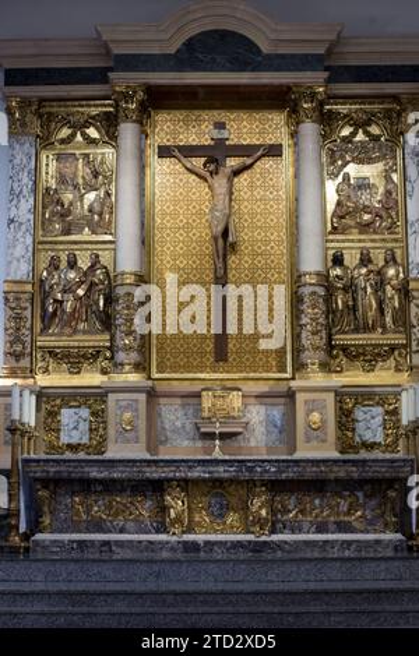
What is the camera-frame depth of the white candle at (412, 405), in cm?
1227.3
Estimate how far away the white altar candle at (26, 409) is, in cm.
1245.3
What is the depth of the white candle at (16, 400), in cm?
1222.3
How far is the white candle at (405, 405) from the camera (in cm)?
1246.1
